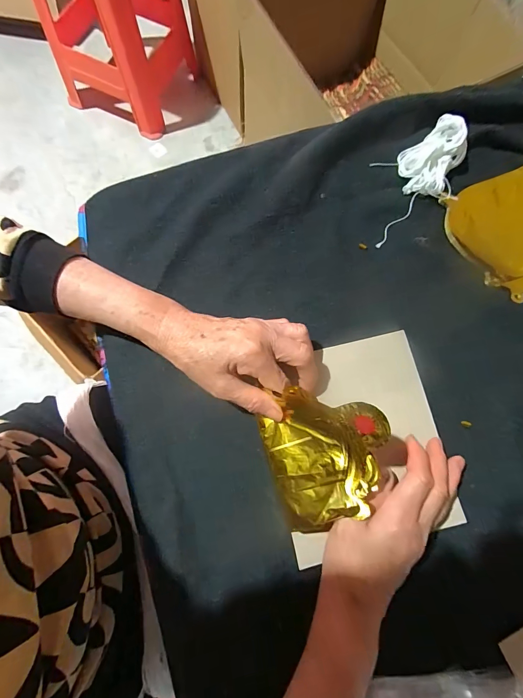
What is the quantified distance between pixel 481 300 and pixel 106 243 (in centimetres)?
41.3

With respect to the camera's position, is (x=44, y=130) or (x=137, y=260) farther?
(x=44, y=130)

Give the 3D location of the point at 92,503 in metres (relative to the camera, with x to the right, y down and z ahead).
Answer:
(-0.178, 0.163, 0.353)

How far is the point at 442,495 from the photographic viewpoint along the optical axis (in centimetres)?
29.1

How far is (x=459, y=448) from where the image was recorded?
0.334m

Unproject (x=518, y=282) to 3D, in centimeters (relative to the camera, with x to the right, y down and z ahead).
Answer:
(28.7, -7.4, 37.4)

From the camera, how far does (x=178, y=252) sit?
367mm

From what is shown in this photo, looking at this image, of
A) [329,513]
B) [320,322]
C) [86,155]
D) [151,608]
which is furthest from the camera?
[86,155]

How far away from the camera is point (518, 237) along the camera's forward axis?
38.3 centimetres

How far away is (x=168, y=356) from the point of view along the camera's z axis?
0.990ft

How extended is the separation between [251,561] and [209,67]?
1573mm

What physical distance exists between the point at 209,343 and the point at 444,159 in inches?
13.30

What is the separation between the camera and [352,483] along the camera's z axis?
26.7 centimetres

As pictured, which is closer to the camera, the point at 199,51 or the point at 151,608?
the point at 151,608

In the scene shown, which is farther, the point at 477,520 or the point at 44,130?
the point at 44,130

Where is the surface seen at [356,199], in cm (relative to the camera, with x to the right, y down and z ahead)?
(11.1, -17.4, 39.2)

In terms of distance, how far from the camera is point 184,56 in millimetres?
1225

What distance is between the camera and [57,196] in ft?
3.869

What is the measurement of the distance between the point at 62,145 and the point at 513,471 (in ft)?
5.074

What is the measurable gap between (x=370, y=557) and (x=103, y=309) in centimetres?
29.6

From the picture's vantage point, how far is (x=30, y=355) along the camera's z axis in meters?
1.009

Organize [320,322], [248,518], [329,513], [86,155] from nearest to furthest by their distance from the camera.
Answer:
[329,513], [248,518], [320,322], [86,155]

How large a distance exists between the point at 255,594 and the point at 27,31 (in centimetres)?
187.8
